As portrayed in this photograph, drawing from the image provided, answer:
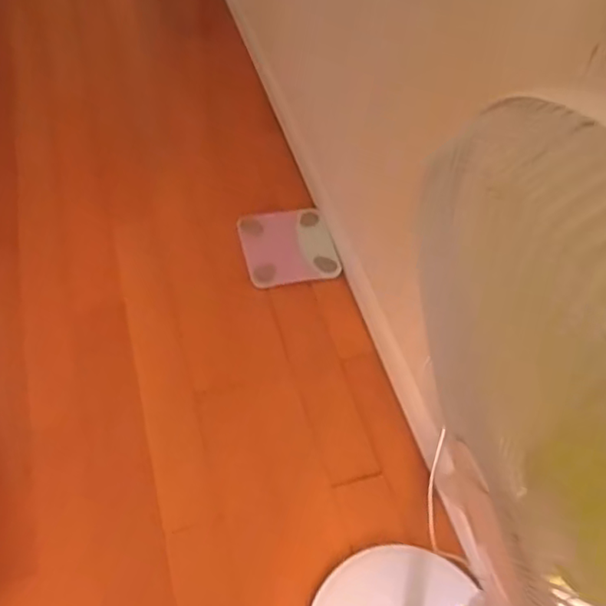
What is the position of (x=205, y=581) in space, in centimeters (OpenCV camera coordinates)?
(-19.9, 56.7, 123.5)

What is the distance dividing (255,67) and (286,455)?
1.69 m

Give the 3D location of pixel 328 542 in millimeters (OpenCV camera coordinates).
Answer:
(56, 519, 1315)

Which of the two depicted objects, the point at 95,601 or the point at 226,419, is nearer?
the point at 95,601

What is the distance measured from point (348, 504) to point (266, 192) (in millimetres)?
1003

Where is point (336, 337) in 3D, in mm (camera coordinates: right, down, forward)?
(87, 91, 1586)

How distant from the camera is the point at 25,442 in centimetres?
141.5

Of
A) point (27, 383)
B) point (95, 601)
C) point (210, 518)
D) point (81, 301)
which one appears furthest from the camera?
point (81, 301)

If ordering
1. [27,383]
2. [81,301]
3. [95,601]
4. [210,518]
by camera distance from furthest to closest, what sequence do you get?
[81,301], [27,383], [210,518], [95,601]

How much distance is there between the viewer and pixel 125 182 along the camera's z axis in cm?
202.2

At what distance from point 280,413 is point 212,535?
1.017 feet

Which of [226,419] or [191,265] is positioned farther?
[191,265]

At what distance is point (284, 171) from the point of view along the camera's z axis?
2.00 meters

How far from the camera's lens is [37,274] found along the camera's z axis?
5.733ft

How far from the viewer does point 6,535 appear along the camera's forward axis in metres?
1.25

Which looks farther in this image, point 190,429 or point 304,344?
point 304,344

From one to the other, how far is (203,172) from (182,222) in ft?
0.94

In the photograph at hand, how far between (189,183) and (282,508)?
1129mm

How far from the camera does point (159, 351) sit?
5.022 ft

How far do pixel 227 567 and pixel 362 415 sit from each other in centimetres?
45.5

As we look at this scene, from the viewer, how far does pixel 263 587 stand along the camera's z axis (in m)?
1.26

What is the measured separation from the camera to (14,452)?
4.571ft

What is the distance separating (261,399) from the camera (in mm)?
1451
